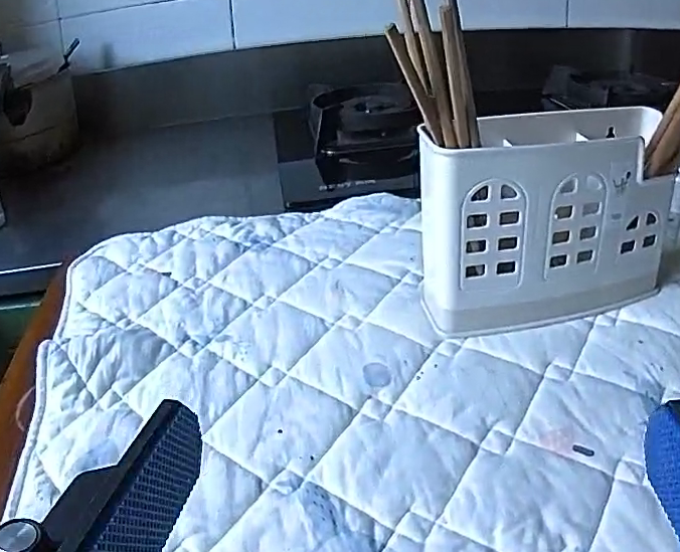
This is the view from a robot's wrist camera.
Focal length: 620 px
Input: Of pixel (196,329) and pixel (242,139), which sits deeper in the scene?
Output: Pixel (242,139).
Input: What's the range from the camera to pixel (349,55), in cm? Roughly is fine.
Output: 108 cm.
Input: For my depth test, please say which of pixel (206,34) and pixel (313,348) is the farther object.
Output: Pixel (206,34).
